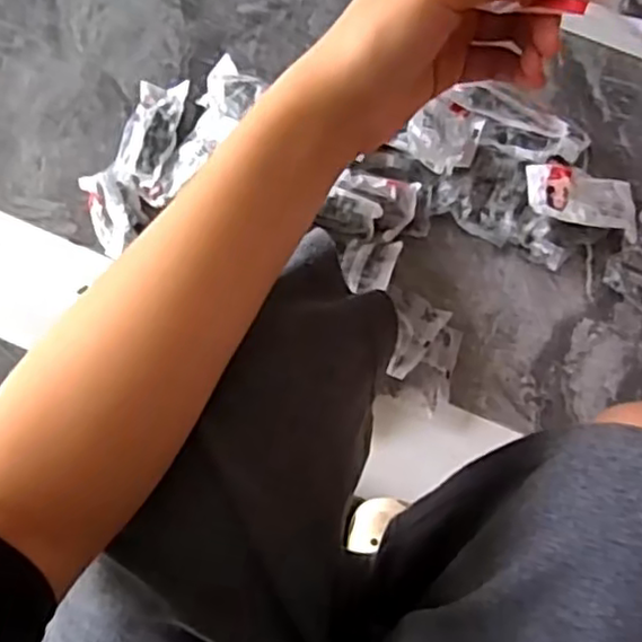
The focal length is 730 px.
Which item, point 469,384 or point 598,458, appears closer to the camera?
point 598,458

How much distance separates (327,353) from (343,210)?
0.480 meters

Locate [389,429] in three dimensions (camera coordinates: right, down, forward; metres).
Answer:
(0.074, 0.114, 0.751)

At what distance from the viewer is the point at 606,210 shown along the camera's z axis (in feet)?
2.594

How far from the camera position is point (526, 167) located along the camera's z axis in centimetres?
82.7

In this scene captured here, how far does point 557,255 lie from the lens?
785 mm

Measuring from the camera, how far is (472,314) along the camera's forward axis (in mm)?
806

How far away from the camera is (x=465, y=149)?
32.80 inches

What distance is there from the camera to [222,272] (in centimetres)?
30.3

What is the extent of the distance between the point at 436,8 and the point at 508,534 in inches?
9.29

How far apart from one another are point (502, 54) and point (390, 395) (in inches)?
18.29

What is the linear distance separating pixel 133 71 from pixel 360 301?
0.703m

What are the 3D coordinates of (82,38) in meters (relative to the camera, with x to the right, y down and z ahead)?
(-0.296, -0.353, 0.954)

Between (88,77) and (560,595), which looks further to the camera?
(88,77)

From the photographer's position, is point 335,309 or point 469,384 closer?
point 335,309

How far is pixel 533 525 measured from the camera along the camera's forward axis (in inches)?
12.94

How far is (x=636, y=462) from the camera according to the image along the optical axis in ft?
0.992

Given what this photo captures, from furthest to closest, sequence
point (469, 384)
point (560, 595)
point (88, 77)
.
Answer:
point (88, 77) > point (469, 384) > point (560, 595)

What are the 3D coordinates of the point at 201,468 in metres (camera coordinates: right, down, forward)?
(-0.051, 0.064, 0.316)

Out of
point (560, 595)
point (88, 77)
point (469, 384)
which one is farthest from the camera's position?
point (88, 77)

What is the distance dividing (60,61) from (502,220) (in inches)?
22.88

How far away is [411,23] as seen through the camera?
0.287m
